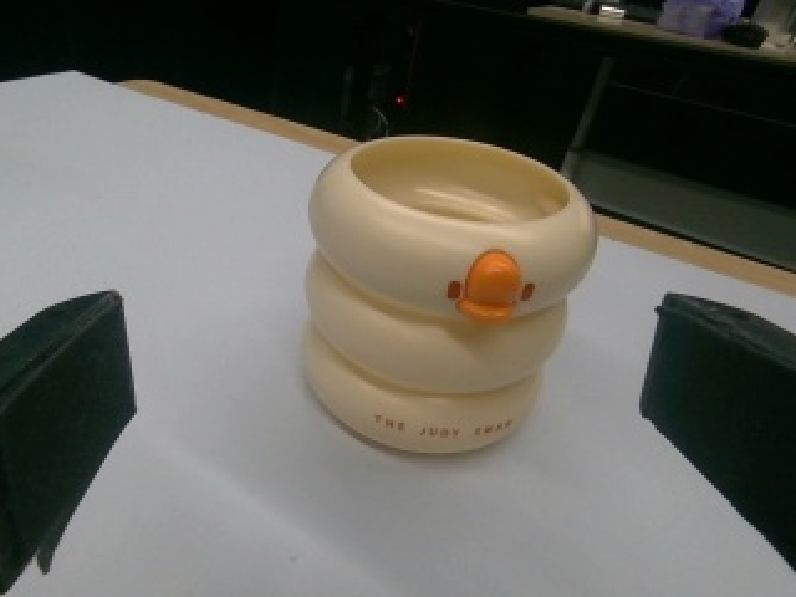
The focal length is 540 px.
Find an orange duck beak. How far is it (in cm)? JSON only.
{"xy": [491, 284], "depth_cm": 15.6}
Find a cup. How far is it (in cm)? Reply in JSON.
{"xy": [439, 299], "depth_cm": 16.3}
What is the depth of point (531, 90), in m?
1.611
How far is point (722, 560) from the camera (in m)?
0.188
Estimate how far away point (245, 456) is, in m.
0.207
